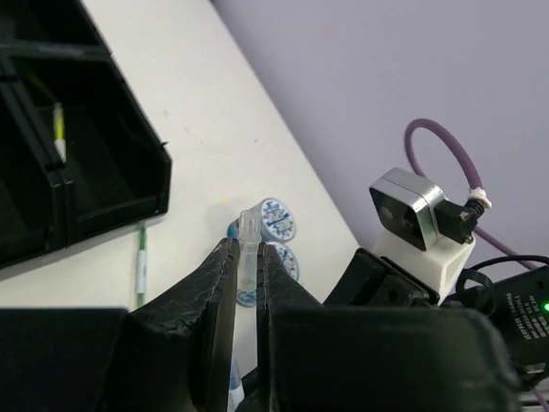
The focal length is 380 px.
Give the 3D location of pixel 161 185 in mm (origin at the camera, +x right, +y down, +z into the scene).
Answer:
(-122, -22, 401)

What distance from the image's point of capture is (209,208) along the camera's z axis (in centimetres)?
50.9

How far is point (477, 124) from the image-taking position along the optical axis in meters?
0.62

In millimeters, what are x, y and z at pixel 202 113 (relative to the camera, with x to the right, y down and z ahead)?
(-115, -149, 597)

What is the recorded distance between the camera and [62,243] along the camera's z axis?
1.044ft

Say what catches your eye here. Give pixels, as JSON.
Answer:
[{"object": "clear pen", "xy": [249, 224]}]

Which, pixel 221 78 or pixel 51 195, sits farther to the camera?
pixel 221 78

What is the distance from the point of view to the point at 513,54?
1.891ft

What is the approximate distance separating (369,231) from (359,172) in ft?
0.40

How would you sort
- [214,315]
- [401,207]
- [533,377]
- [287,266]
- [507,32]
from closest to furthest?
1. [214,315]
2. [401,207]
3. [533,377]
4. [287,266]
5. [507,32]

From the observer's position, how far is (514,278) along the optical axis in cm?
25.5

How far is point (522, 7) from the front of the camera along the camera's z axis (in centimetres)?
55.8

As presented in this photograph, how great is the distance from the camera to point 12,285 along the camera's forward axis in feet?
1.01

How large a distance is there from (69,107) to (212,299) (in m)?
0.43

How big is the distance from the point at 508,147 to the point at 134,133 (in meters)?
0.56

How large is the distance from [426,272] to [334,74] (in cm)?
58.1

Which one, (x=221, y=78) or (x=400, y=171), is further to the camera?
(x=221, y=78)

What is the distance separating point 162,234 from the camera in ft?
1.44
